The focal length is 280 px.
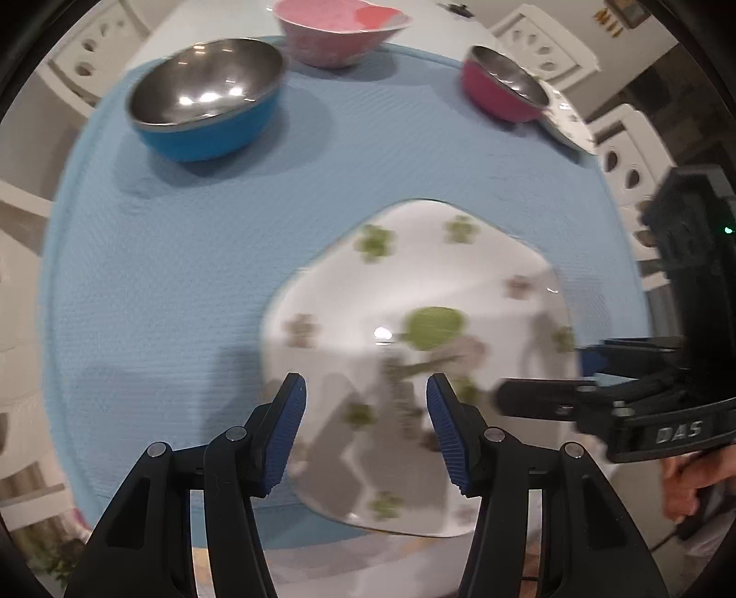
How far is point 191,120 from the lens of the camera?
0.351 feet

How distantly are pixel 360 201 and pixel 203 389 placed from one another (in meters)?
0.156

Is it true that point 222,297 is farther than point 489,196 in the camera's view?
No

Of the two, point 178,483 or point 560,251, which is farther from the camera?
point 560,251

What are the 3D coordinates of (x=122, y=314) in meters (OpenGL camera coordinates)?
(-0.151, -0.002, -0.131)

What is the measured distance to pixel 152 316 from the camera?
0.137 m

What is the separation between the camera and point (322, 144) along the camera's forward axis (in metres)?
0.188

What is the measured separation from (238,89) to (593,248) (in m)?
0.415

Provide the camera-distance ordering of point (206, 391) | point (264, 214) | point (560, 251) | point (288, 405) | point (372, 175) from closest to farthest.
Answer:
1. point (288, 405)
2. point (206, 391)
3. point (264, 214)
4. point (372, 175)
5. point (560, 251)

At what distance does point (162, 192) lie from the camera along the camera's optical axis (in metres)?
0.151

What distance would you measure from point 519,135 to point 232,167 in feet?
1.048

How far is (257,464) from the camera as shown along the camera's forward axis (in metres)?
0.070

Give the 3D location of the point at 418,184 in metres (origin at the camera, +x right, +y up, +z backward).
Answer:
(0.043, 0.097, -0.201)

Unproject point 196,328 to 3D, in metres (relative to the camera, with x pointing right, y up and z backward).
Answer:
(-0.096, -0.010, -0.143)

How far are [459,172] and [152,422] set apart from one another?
0.294 metres

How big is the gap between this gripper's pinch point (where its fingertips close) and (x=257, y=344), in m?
0.064

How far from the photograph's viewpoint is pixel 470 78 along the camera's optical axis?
21.6 centimetres

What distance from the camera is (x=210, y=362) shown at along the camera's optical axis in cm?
14.1

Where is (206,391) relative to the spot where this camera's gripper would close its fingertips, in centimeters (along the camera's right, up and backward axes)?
(-8.7, -1.0, -0.7)

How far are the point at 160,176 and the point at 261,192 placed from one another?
0.085 meters

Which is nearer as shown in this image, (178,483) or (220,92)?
(178,483)

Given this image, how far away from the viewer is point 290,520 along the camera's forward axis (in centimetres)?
13.0

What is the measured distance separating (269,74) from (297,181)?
8.7 centimetres

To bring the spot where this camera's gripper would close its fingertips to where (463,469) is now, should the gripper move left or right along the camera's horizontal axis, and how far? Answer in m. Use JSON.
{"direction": "right", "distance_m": 0.029}

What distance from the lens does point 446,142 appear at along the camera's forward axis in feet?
0.726

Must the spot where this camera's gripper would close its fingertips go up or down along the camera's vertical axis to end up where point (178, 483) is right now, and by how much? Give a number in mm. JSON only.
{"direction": "down", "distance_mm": 18}

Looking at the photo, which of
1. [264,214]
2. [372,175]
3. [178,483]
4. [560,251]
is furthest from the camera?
[560,251]
